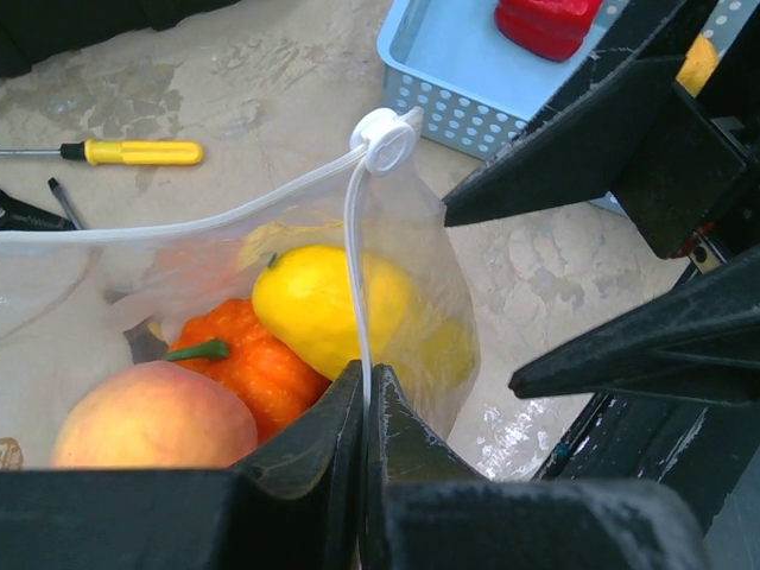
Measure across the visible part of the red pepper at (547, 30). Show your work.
Physical size ≈ 7.7 cm
Edges: (500, 30), (588, 30)
Size in the image = 588 - 500 = 88 px
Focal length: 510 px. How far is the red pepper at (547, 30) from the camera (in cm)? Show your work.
Depth = focal length * physical size / size in the image = 510 * 7.7 / 88 = 44.6 cm
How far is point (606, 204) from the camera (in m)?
0.44
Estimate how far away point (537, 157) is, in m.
0.17
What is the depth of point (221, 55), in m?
0.43
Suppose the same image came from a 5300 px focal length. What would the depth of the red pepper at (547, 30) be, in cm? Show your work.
Depth = focal length * physical size / size in the image = 5300 * 7.7 / 88 = 463.8 cm
